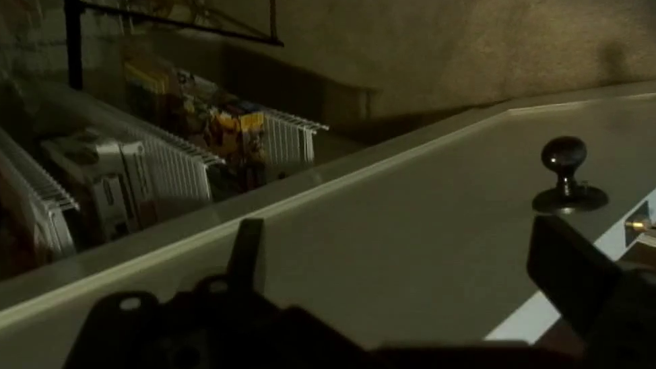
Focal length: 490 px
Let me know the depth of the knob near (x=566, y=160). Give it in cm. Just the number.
49.7

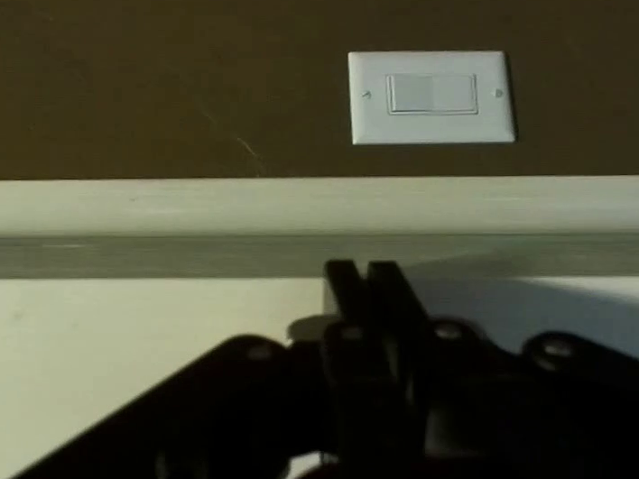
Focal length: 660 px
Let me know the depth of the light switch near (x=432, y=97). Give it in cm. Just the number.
51.9

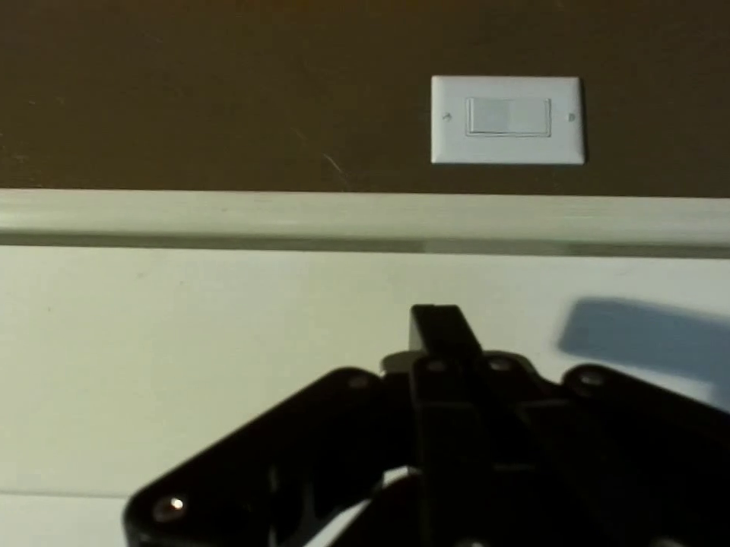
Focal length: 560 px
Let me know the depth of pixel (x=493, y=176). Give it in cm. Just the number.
45.7

